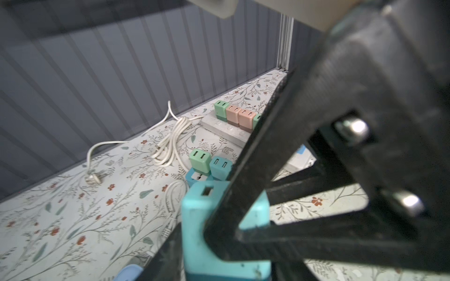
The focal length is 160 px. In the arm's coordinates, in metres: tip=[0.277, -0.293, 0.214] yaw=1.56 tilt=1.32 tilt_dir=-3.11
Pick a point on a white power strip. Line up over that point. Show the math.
White power strip: pixel (226, 129)
Where the gripper would land: (224, 231)
Error right in the image ≈ -0.015 m
Error up in the image ≈ 0.306 m
Image right, in the arm's axes = (cos(yaw), sin(yaw)) = (cos(1.56), sin(1.56)) = (0.011, 1.000)
Image up, in the arm's axes = (-sin(yaw), cos(yaw)) = (-1.000, 0.011)
Move = error right × image right + error up × image up = -0.015 × (0.011, 1.000) + 0.306 × (-1.000, 0.011) = (-0.306, -0.012) m
Goal = tip + move = (0.277, -0.293) + (-0.306, -0.012) = (-0.029, -0.305) m
Distance to move = √((-0.306)² + (-0.012)²) = 0.306 m
Lined up to begin with (within 0.02 m)? 0.306 ≥ 0.02, so no
